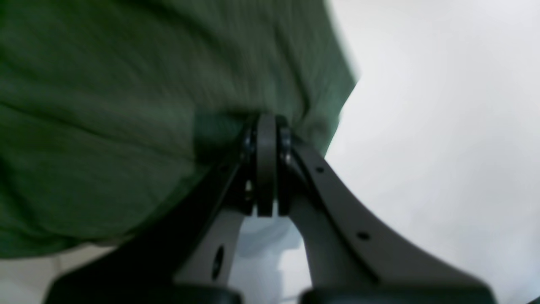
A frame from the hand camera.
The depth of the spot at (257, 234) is 0.156 metres.
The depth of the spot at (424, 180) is 0.167 metres.
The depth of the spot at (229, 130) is 0.129 metres.
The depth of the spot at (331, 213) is 0.062 metres.
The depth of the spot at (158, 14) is 0.111 metres.
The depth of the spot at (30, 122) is 0.108 metres.
